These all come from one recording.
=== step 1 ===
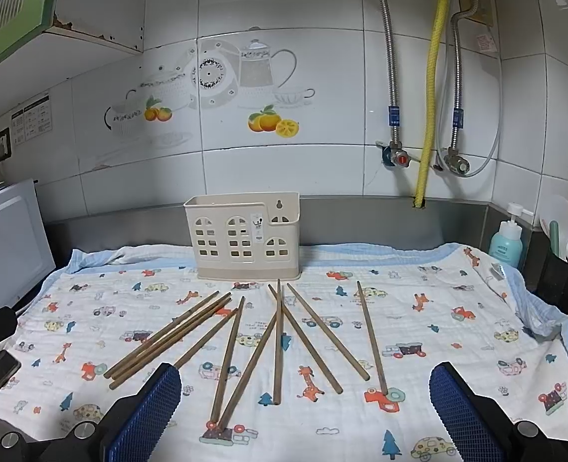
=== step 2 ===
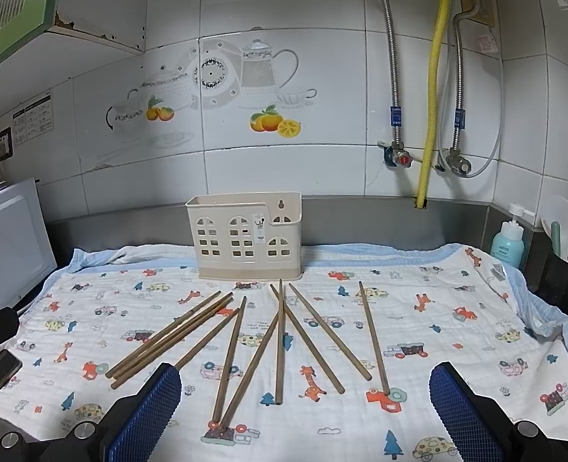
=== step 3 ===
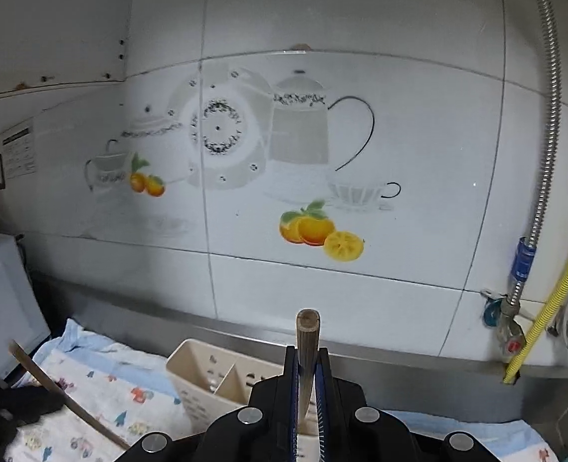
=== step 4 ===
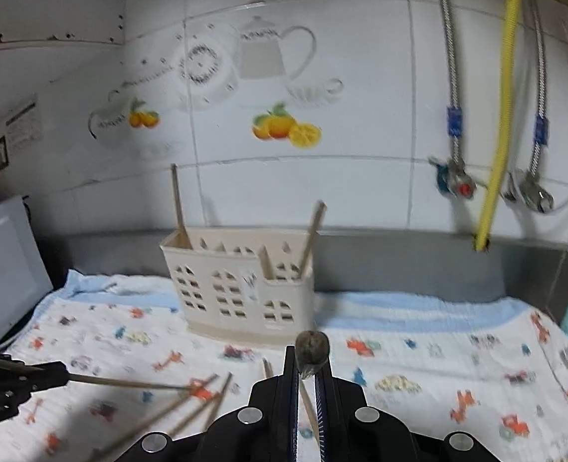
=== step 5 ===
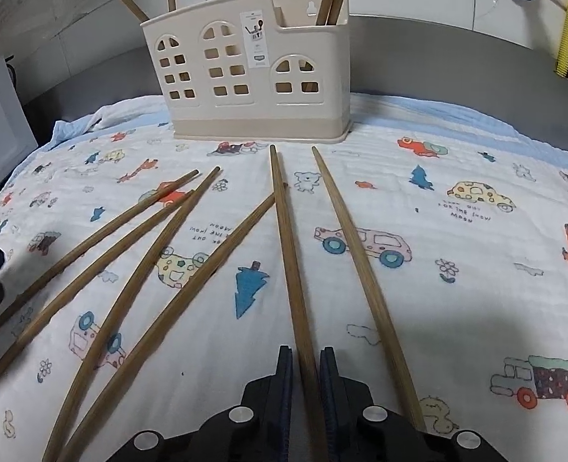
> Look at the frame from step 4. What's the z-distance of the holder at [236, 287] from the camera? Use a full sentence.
The estimated depth of the holder at [236, 287] from the camera is 365 millimetres.
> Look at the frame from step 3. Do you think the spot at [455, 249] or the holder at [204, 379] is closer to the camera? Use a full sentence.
Comparing how far the spot at [455, 249] and the holder at [204, 379] are from the camera, the nearer is the spot at [455, 249].
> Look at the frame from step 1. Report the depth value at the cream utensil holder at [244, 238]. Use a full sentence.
The estimated depth of the cream utensil holder at [244, 238] from the camera is 513 millimetres.
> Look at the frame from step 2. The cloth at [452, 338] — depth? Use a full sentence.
From the lens, the cloth at [452, 338] is about 357 millimetres away.
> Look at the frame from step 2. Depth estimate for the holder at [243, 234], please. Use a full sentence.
From where the picture was taken, the holder at [243, 234] is about 513 millimetres away.
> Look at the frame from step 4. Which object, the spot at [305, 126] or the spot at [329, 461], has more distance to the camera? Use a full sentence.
Between the spot at [305, 126] and the spot at [329, 461], the object deeper in the scene is the spot at [305, 126].
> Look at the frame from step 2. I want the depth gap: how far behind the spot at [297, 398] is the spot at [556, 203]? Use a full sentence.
Subtracting the depth of the spot at [297, 398] from that of the spot at [556, 203] gives 102 millimetres.
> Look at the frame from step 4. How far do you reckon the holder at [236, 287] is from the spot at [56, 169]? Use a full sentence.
The holder at [236, 287] and the spot at [56, 169] sit about 536 millimetres from each other.
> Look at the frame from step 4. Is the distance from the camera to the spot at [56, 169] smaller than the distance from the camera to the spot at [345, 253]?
No.
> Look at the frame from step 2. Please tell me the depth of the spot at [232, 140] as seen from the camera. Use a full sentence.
From where the picture was taken, the spot at [232, 140] is about 609 millimetres away.
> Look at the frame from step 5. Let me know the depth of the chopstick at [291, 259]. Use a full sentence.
Looking through the camera, the chopstick at [291, 259] is about 162 millimetres away.
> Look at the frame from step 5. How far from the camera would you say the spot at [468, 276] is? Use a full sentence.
The spot at [468, 276] sits 143 millimetres from the camera.
